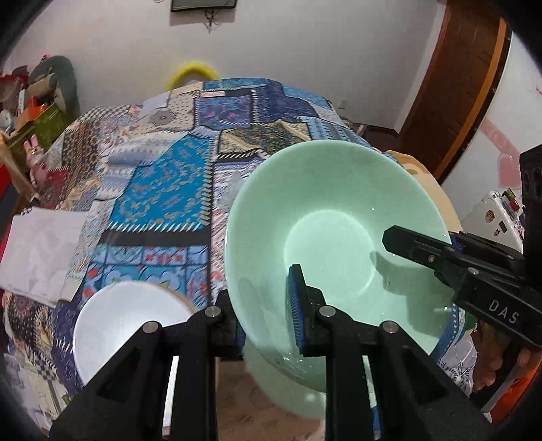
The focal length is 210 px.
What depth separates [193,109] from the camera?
55.4cm

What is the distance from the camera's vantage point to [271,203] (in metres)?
0.11

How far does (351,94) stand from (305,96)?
1174mm

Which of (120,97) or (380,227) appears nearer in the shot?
(380,227)

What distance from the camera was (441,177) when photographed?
0.98m

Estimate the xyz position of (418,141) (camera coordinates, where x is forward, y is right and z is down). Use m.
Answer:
(1.592, 1.459, -0.768)

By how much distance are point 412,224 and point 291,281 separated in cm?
9.0

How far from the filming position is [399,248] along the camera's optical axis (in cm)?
10.7

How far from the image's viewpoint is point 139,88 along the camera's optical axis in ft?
3.13

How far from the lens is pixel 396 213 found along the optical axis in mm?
121

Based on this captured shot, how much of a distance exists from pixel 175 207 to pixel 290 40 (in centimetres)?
139.2

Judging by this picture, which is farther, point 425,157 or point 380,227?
point 425,157

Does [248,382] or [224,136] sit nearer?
[248,382]

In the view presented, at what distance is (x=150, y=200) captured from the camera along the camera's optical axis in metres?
0.29

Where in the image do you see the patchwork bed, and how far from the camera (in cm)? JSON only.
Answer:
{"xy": [163, 190], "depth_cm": 31.1}

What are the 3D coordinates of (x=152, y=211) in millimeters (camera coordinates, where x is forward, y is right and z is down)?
(280, -181, -12)

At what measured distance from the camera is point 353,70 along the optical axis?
4.151ft

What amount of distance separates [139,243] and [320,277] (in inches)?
9.61
